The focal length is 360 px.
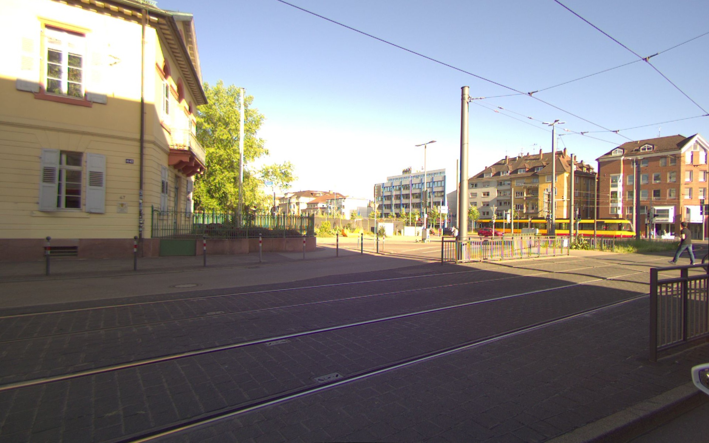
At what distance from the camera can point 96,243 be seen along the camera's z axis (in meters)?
13.1

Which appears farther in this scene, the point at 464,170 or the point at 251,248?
the point at 251,248

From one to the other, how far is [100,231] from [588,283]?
15.5 metres

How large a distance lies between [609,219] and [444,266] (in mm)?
64526

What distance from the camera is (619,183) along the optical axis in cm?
7933

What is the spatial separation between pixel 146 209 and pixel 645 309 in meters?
15.2

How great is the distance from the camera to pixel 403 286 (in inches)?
318

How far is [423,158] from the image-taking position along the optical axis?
33598mm

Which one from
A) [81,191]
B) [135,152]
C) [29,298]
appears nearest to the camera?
[29,298]

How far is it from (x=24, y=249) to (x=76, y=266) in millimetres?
2972

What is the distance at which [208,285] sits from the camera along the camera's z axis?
8.12 meters

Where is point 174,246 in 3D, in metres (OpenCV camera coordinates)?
(-7.30, 0.86, 14.52)

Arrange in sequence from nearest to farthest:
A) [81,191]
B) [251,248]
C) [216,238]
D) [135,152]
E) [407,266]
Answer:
[407,266]
[81,191]
[135,152]
[216,238]
[251,248]

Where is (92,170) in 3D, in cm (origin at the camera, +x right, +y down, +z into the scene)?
(-939, -184, 1290)

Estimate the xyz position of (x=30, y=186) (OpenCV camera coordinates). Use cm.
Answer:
(-1086, -120, 1211)

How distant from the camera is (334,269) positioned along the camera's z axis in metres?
11.3

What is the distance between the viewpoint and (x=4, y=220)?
11.8 m

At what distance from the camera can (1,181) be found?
1171 cm

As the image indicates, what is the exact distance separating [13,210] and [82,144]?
115 inches

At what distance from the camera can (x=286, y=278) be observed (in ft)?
29.9

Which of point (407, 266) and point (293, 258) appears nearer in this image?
point (407, 266)

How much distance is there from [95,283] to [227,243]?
718cm

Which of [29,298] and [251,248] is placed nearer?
[29,298]
